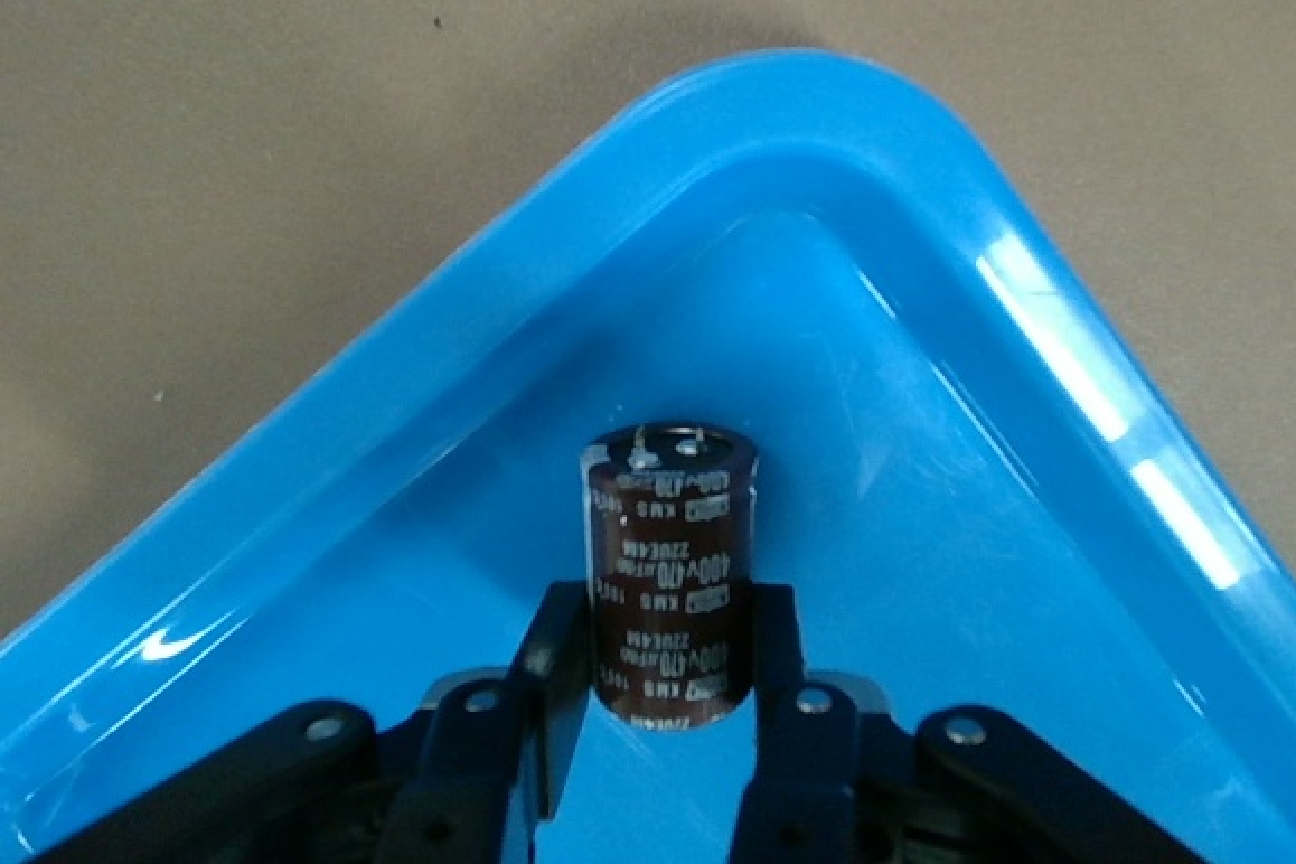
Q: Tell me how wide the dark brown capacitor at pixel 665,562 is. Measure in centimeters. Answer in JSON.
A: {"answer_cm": 2.8}
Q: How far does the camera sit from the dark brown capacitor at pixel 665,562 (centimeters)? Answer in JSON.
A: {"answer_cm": 14.2}
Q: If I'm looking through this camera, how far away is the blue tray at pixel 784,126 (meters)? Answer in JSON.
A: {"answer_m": 0.123}
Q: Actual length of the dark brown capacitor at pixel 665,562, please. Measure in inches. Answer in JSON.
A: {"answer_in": 2.1}
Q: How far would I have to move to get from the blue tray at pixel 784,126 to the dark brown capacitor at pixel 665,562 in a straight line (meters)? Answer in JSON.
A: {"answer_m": 0.072}
